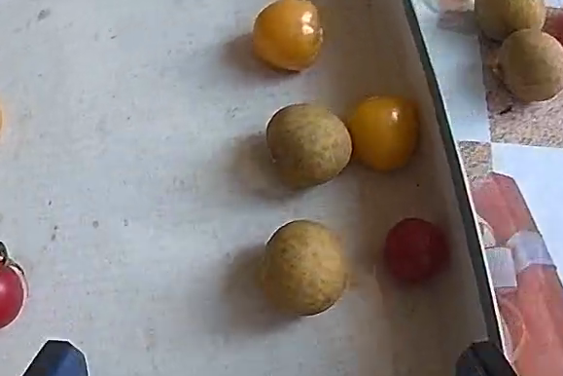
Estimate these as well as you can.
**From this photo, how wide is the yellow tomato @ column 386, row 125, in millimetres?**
Around 22mm, I'd say.

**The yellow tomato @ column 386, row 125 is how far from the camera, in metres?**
It's about 0.184m away.

